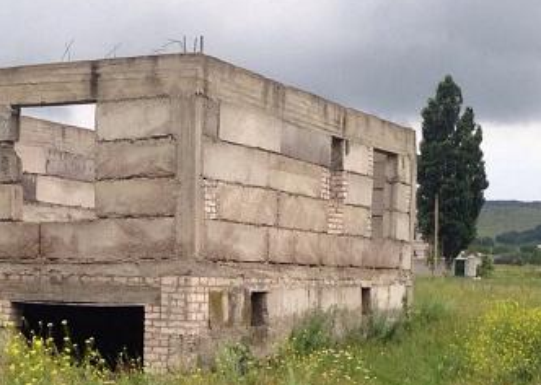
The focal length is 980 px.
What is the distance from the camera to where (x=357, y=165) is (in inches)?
564

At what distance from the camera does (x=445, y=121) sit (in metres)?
43.6

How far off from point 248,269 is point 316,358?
1269 millimetres

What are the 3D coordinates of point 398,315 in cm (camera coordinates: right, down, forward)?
(196, 191, 1536)

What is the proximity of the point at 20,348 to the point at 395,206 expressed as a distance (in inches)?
333

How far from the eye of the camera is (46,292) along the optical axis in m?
10.7

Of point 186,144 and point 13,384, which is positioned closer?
point 13,384

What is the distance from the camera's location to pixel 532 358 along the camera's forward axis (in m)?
11.4

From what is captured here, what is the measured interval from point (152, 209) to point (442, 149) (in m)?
33.6

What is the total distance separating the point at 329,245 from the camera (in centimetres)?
1342

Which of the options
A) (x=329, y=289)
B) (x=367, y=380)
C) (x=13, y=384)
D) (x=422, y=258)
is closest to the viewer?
(x=13, y=384)

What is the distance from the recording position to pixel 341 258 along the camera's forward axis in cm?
1379

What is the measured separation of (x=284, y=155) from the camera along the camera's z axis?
40.3 feet

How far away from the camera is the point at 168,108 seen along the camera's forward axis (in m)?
10.3

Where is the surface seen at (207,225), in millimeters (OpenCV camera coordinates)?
(-671, 357, 10516)

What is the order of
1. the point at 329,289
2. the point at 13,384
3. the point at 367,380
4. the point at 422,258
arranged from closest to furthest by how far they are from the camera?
the point at 13,384, the point at 367,380, the point at 329,289, the point at 422,258

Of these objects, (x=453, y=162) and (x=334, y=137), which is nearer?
(x=334, y=137)

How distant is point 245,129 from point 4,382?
506 centimetres

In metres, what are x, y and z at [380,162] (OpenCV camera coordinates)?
(1.69, -0.45, 15.80)

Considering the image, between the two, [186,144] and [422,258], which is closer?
[186,144]

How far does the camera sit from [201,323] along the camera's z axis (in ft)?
33.8

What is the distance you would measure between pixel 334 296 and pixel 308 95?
2747 mm

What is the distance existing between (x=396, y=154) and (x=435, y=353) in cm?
428
